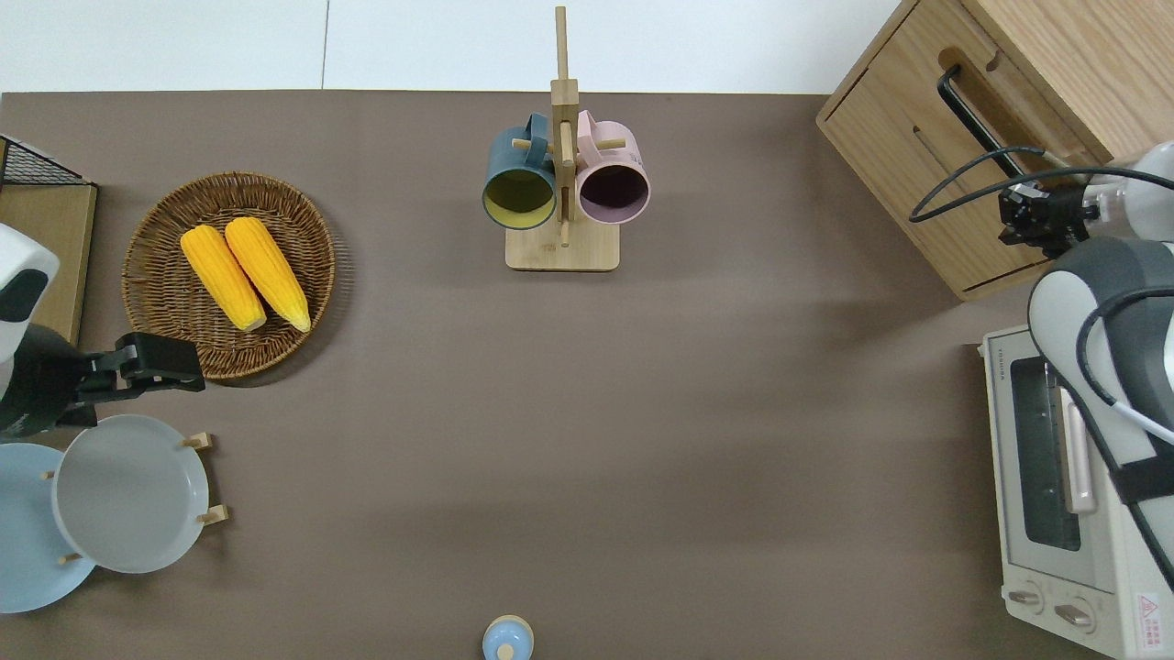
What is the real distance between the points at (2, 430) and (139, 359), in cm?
7.9
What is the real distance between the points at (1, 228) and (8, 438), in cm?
13.4
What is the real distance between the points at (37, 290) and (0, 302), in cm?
1.9
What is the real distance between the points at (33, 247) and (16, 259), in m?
0.01
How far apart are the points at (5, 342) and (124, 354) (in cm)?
8.2
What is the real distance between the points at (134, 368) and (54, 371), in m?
0.04
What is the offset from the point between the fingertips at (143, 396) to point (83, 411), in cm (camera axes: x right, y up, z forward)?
-4.1, -1.1, -1.1
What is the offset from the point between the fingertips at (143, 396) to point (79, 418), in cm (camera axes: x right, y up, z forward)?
-3.8, -1.6, -1.8
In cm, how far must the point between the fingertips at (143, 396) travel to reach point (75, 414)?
4.6
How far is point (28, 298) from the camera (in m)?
0.35
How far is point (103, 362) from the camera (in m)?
0.43
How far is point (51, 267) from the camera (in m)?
0.36
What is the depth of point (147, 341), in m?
0.43
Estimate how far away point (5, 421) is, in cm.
37.0
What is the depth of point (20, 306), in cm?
34.8
